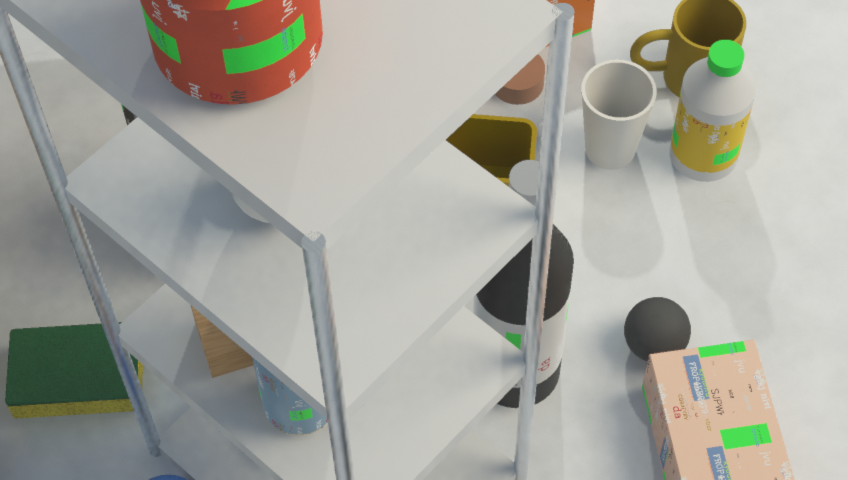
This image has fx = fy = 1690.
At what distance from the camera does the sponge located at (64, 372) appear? Approx. 1.42 m
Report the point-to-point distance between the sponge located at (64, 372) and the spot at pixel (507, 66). Approx. 0.69 m
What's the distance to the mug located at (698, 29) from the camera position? Approx. 1.60 m
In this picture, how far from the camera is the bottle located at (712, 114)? Approx. 1.46 m
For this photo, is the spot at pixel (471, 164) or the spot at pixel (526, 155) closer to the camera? The spot at pixel (471, 164)
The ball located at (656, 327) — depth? Approx. 1.41 m
